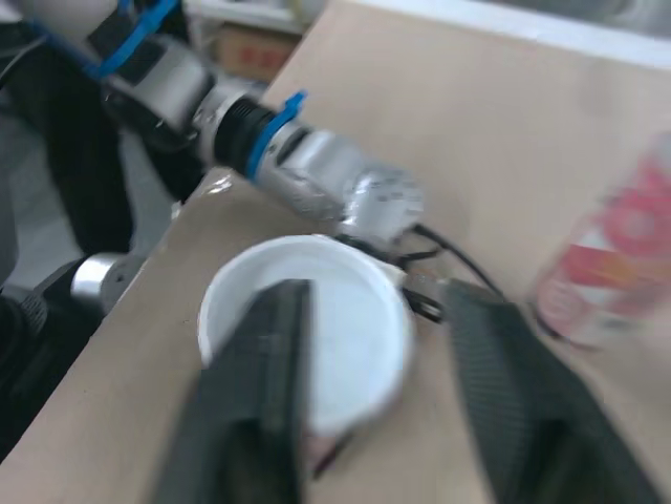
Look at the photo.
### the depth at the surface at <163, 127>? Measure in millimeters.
~296 millimeters.

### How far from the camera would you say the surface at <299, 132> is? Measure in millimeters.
~286 millimeters.

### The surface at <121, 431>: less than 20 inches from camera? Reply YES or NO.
YES.

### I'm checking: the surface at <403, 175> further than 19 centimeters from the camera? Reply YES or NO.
YES.

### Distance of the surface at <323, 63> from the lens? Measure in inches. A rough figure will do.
~19 inches.

